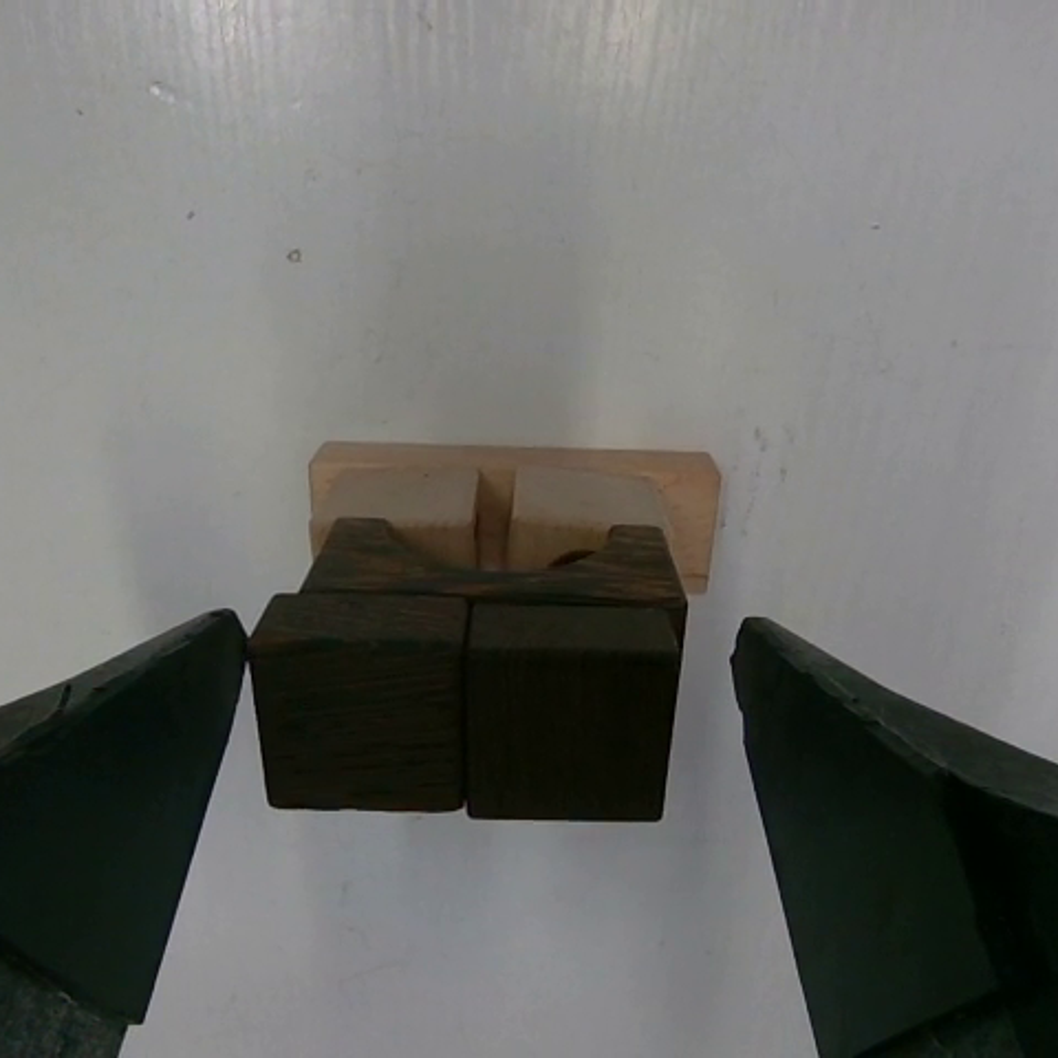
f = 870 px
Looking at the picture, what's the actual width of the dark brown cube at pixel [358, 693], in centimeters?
2.8 cm
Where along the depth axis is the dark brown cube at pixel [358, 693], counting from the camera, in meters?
0.120 m
